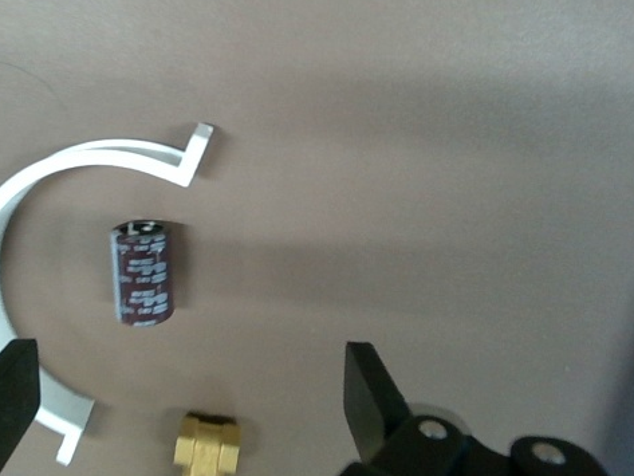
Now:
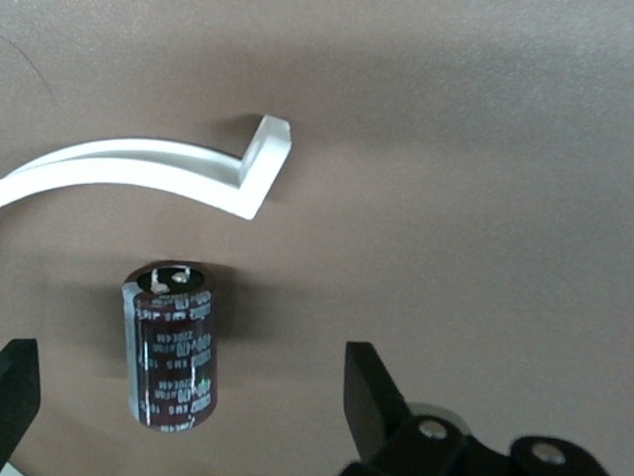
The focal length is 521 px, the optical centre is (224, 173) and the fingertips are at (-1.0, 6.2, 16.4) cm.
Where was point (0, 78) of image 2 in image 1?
[34, 102]
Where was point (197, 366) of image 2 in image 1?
[157, 282]
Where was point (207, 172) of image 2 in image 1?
[162, 158]
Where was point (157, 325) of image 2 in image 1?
[129, 253]
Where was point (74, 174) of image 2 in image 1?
[77, 161]
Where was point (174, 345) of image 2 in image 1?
[141, 267]
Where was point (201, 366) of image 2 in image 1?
[159, 282]
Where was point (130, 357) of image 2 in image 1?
[115, 277]
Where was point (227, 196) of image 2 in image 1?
[172, 173]
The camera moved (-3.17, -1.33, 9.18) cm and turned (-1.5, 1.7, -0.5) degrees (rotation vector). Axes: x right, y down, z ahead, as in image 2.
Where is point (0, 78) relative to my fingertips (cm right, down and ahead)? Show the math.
Match in image 1: (34, 102)
Lens distortion: small
With the camera's turn undone = (34, 102) rotated by (1.5, -1.7, 0.5) degrees = (16, 85)
Shift in x = 16 − 0 = 16 px
Pixels from centre = 16 − 224 = -208 px
Depth = (focal length × move right − pixels from centre × move ahead) ÷ shift = (521 × (-3.17) − (-208) × 9.18) ÷ 16 = (-1651.57 − (-1909.44)) ÷ 16 = 257.87 ÷ 16 = 16.1 cm
Right of the camera = (x − centre x) × depth ÷ focal length = (0 − 224) × 16.1 ÷ 521 = -6.9 cm
Down from the camera = (y − centre y) × depth ÷ focal length = (78 − 173) × 16.1 ÷ 521 = -2.9 cm
Offset = (right, down, depth) − fingertips = (-6.9, -2.9, 16.1) − (-1.0, 6.2, 16.4) = (-5.9, -9.1, -0.3) cm
Between the fingers? no
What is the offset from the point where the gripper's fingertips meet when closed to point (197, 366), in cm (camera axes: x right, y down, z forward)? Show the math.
Match in image 1: (157, 282)
Lens distortion: small
With the camera's turn undone = (157, 282) rotated by (1.5, -1.7, 0.5) degrees = (141, 268)
Shift in y = 268 − 366 = -98 px
Pixels from centre = 268 − 173 = 95 px
Depth = (focal length × move down − pixels from centre × move ahead) ÷ shift = (521 × (-1.33) − 95 × 9.18) ÷ (-98) = (-692.93 − 872.1) ÷ (-98) = -1565.03 ÷ (-98) = 16.0 cm
Right of the camera = (x − centre x) × depth ÷ focal length = (197 − 224) × 16.0 ÷ 521 = -0.8 cm
Down from the camera = (y − centre y) × depth ÷ focal length = (366 − 173) × 16.0 ÷ 521 = 5.9 cm
Offset = (right, down, depth) − fingertips = (-0.8, 5.9, 16.0) − (-1.0, 6.2, 16.4) = (0.2, -0.3, -0.4) cm
Between the fingers? yes
